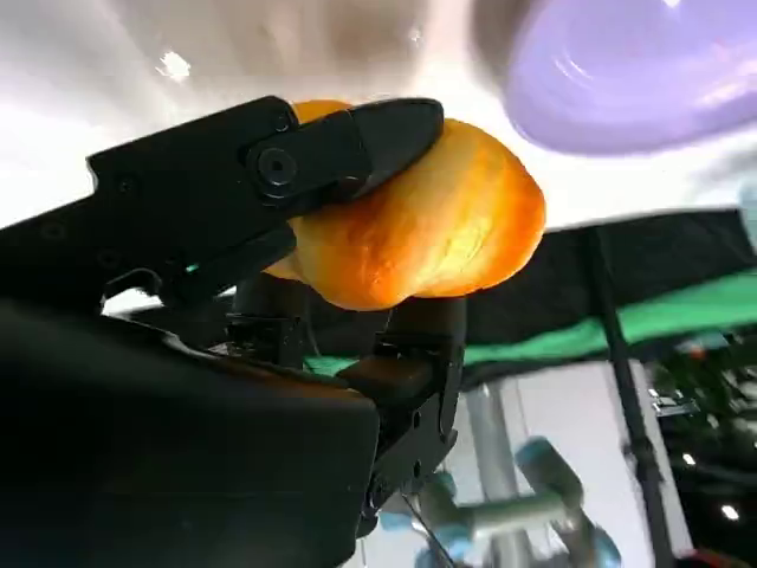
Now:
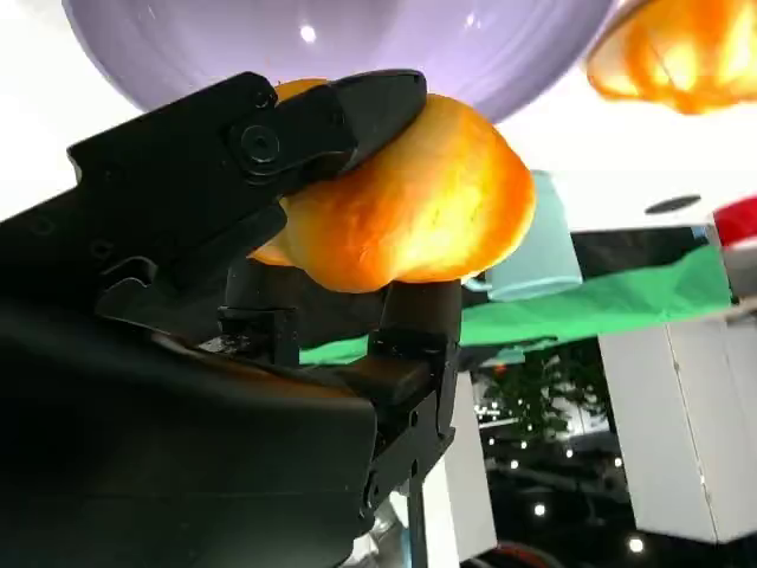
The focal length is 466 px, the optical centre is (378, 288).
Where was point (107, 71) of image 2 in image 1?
[507, 87]
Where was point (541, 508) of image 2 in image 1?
[731, 511]
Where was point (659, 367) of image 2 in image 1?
out of view
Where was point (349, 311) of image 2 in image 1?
[550, 303]
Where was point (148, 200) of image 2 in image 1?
on the gripper
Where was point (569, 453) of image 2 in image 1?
out of view
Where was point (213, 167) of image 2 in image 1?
on the gripper
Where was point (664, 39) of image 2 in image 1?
out of view
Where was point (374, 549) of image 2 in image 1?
[562, 548]
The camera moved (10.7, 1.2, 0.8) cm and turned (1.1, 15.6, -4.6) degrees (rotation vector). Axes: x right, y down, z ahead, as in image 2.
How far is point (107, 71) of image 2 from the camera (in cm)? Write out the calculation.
Match in image 1: (507, 87)
Lens distortion: small
Corrected for the turn = (507, 87) rotated by (-1.1, -15.6, 4.6) degrees = (391, 111)
Parallax in x = 391 - 107 = 284 px
Pixels from centre = 391 - 378 = 13 px
Depth = (focal length × move right - pixels from centre × move ahead) / parallax = (466 × 10.7 - 13 × 0.8) / 284 = (4986.2 - 10.4) / 284 = 4975.8 / 284 = 17.5 cm
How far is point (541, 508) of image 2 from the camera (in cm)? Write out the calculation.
Match in image 1: (731, 511)
Lens distortion: small
Corrected for the turn = (731, 511) rotated by (-1.1, -15.6, 4.6) degrees = (548, 509)
Parallax in x = 548 - 541 = 7 px, too small to triangulate
Depth by eye ≈ 405.7 cm
